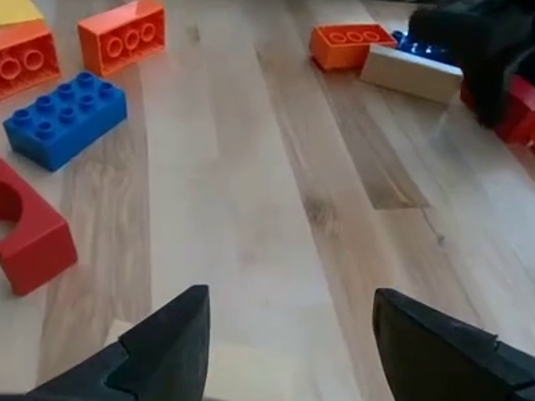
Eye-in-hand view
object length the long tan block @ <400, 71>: 7 cm.
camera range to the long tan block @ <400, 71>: 34 cm.
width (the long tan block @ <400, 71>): 3 cm.
